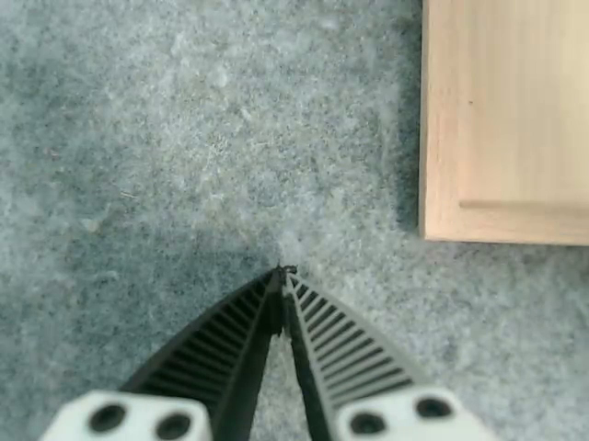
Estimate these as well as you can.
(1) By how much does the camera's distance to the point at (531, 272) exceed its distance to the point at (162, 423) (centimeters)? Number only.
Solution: 6.0
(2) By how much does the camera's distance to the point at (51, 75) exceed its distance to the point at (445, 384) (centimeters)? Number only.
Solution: 2.1
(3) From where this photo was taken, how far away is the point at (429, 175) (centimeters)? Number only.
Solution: 12.6
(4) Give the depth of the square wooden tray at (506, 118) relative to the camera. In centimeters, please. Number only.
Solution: 13.2
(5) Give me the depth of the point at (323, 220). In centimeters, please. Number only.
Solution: 13.7
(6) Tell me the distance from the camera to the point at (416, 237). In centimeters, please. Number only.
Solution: 13.4
